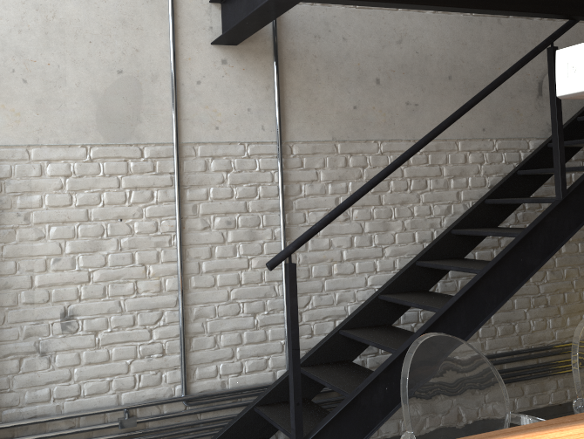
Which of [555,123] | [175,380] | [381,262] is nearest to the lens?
[555,123]

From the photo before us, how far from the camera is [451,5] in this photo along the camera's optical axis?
137 inches

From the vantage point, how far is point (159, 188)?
408 centimetres

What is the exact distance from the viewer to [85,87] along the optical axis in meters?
3.94

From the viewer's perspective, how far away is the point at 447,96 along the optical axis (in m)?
4.67

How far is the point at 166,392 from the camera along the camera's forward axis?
4109 mm

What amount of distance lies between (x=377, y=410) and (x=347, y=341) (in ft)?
2.41

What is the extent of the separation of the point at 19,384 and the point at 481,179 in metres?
2.83

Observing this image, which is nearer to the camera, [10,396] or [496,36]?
[10,396]

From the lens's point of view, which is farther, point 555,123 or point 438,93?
point 438,93

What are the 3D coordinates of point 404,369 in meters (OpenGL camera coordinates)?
(0.36, -0.47, -2.48)

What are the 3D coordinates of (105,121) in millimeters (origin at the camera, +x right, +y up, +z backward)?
(-947, 499, -3971)

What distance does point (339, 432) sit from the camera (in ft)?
11.3

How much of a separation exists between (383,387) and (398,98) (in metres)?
1.82

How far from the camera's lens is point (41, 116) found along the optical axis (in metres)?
3.87

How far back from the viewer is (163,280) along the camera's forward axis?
13.4 feet

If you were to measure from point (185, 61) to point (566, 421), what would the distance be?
8.91ft

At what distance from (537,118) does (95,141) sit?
2.77 m

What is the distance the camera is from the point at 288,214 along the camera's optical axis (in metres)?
4.33

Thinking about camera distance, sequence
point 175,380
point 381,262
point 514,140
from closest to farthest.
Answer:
point 175,380 < point 381,262 < point 514,140

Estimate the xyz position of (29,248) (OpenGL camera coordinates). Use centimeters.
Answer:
(-127, -13, -387)

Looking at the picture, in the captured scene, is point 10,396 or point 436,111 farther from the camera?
point 436,111

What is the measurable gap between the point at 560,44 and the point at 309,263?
2.29 meters
